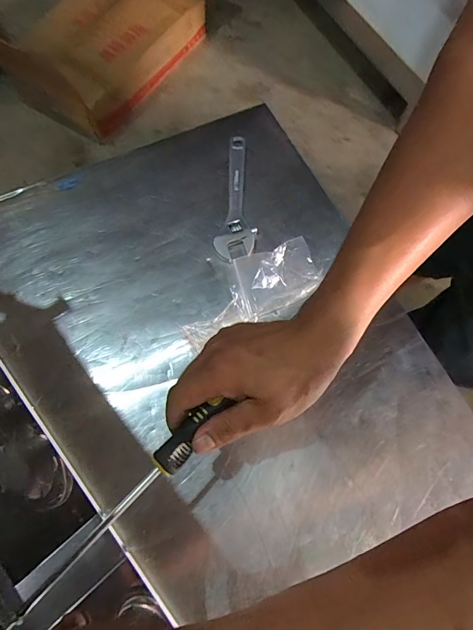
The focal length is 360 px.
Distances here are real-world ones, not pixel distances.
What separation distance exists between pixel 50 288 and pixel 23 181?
1.247m

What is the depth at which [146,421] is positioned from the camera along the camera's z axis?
395mm

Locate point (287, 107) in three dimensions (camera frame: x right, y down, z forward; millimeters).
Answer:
(206, -842, 1475)

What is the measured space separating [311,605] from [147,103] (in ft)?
5.467

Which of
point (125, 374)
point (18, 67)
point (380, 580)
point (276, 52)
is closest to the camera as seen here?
point (380, 580)

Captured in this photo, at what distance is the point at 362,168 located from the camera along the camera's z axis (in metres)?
1.462

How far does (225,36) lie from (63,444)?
1724 millimetres

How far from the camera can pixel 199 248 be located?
464 mm

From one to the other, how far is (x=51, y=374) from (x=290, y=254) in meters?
0.313

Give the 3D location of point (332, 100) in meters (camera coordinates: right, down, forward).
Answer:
(0.398, -0.890, 1.504)

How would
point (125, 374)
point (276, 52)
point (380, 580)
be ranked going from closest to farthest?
point (380, 580)
point (125, 374)
point (276, 52)

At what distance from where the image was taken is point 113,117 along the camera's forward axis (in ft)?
4.516

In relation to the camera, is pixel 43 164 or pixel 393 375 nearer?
pixel 393 375

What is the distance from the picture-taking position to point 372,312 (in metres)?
0.267

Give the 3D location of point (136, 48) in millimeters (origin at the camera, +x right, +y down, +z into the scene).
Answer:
(-356, -949, 1293)

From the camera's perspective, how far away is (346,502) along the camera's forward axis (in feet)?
1.233

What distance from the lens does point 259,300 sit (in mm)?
439

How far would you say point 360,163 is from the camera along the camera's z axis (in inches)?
58.05

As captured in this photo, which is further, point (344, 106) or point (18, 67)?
point (344, 106)

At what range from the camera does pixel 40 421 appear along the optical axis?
0.392 m

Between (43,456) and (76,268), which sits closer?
(76,268)

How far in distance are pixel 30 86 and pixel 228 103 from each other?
0.737m

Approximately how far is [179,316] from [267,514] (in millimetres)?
233
